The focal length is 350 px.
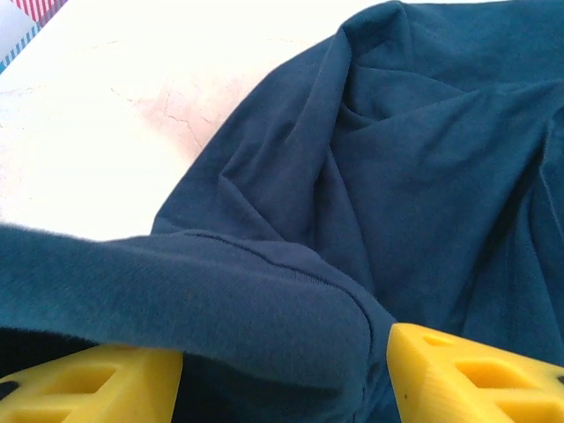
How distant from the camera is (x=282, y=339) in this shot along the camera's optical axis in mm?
73

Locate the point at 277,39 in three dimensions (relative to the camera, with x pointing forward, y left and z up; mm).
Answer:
(348, 1, 175)

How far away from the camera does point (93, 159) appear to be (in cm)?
37.7

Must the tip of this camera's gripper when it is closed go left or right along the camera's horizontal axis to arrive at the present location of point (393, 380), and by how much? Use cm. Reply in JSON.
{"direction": "right", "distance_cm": 2.8}

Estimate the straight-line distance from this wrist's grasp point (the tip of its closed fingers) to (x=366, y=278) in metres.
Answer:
0.136

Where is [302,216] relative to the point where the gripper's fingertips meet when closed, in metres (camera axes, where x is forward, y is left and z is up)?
(0.153, -0.016, 0.033)

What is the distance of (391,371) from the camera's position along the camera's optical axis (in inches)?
3.56

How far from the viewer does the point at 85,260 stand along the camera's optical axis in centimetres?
6.2

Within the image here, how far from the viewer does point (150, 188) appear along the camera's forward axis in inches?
13.22

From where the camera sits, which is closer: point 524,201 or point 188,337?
point 188,337

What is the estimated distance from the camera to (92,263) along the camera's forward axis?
6.3 centimetres

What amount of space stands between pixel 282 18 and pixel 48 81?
1.095ft

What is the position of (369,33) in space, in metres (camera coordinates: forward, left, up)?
(0.265, -0.071, 0.138)

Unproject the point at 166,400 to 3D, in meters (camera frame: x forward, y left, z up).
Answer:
(0.084, 0.027, -0.046)

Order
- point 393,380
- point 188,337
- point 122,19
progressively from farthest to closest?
1. point 122,19
2. point 393,380
3. point 188,337

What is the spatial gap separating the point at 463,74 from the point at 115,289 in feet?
0.891

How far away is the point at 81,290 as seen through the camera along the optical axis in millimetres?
61

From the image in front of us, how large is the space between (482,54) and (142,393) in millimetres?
290

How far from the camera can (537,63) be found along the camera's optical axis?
0.778ft

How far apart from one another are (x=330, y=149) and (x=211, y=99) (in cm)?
15.7

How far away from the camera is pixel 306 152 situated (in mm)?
252

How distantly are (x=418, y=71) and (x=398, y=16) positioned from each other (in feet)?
0.141

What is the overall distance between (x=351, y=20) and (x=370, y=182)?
125 mm

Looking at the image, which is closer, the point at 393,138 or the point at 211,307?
the point at 211,307

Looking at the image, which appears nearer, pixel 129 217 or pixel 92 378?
pixel 92 378

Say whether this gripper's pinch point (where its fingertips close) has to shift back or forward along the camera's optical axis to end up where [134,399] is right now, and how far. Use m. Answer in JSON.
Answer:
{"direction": "back", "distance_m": 0.026}

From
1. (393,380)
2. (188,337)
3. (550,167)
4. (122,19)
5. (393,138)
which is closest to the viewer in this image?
(188,337)
